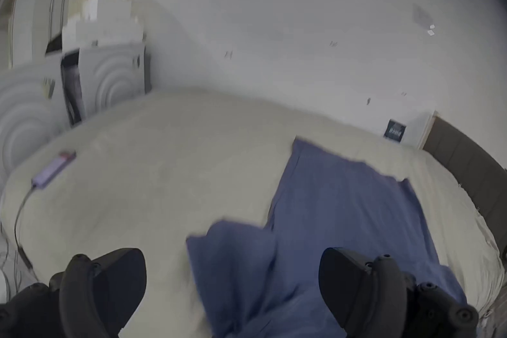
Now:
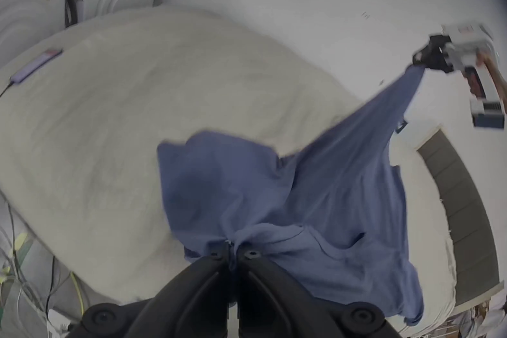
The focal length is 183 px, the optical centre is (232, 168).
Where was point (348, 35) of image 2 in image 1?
[321, 69]
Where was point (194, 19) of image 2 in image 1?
[186, 98]
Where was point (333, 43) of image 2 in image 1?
[310, 82]
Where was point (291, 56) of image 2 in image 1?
[277, 109]
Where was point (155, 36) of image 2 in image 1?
[158, 127]
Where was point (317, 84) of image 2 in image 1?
[305, 129]
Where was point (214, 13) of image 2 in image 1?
[201, 85]
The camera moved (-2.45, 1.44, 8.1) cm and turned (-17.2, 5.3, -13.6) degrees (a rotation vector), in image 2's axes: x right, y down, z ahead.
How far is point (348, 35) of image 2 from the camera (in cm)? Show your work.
Match in image 1: (321, 69)
Lens distortion: too large to triangulate
Estimated depth ≈ 71.4 cm
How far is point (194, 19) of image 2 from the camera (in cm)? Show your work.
Match in image 1: (186, 98)
Lens distortion: too large to triangulate
Estimated depth ≈ 64.0 cm
